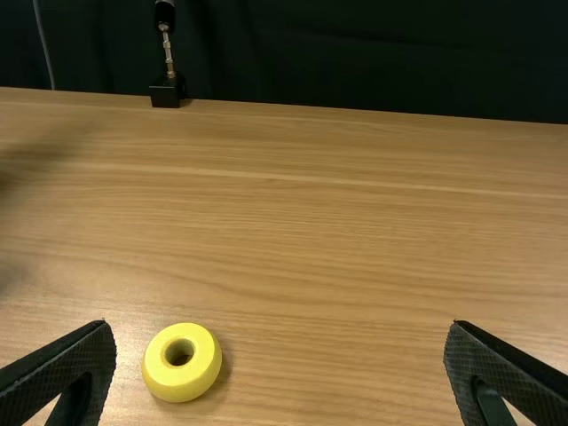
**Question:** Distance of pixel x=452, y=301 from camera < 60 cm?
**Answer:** yes

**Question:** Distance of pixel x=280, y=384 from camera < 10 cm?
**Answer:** no

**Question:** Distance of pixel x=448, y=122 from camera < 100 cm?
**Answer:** yes

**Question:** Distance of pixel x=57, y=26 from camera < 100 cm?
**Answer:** yes

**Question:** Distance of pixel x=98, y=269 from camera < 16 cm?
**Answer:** no

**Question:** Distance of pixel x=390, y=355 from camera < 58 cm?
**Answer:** yes

